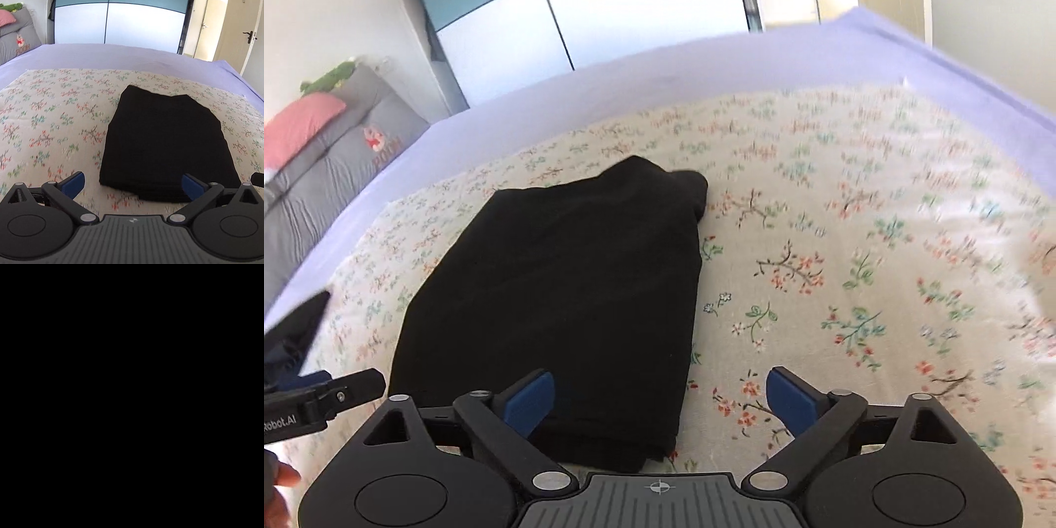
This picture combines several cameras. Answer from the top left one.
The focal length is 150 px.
[INFO] the folded pants at <164, 140> to point <46, 81> dist: 474mm.
[INFO] estimated depth of the folded pants at <164, 140>: 265mm.
[INFO] point <35, 119> camera depth: 312mm.
[INFO] depth of point <98, 29>: 1310mm.
[INFO] estimated depth of point <189, 100>: 384mm.
[INFO] point <46, 81>/point <204, 207> farther from lens: Point <46, 81>.
[INFO] 3D distance between point <204, 207> and point <189, 100>: 363mm.
